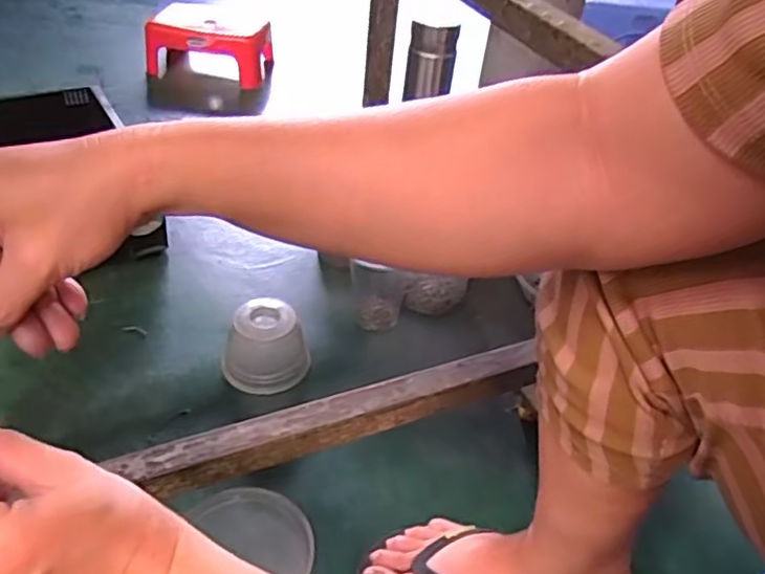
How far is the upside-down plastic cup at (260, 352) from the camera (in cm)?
75.6
